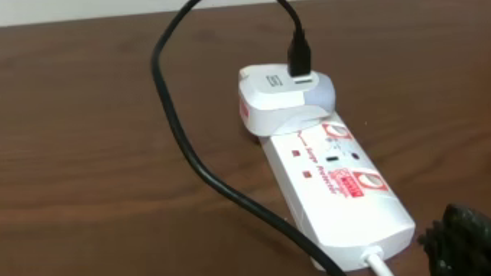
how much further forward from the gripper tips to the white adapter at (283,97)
0.233 metres
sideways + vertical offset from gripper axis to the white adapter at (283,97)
right by 0.068 metres; down by 0.078 metres
